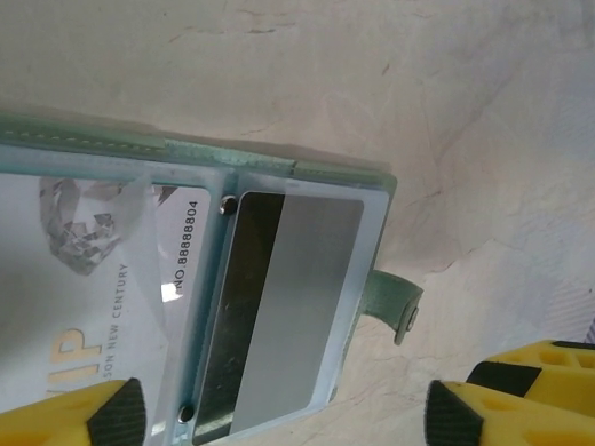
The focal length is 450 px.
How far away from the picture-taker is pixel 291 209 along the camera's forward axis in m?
0.137

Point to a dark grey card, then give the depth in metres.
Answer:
(283, 302), 0.149 metres

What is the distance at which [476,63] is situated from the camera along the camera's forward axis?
0.200 m

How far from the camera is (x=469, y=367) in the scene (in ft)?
1.086

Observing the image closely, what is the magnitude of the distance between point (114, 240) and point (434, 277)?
182 mm

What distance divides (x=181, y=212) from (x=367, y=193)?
0.242 ft

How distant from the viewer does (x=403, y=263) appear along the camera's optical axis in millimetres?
215

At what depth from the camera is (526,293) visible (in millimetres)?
361

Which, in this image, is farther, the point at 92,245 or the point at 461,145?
the point at 461,145

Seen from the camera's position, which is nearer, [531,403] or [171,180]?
[531,403]

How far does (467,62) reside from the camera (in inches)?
7.69

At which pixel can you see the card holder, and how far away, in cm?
(58,142), 9.6 cm

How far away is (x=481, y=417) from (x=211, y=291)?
0.260 ft

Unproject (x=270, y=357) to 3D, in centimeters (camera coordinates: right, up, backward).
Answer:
(-0.9, -4.7, -15.4)

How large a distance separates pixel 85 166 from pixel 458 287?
0.227 metres

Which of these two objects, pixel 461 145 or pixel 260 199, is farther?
pixel 461 145

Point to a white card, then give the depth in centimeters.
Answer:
(71, 269), 9.9 centimeters

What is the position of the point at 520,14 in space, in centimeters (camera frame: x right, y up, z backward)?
(10.3, 9.6, -21.2)

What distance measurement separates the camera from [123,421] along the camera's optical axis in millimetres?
80

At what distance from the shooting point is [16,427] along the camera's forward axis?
0.068 meters
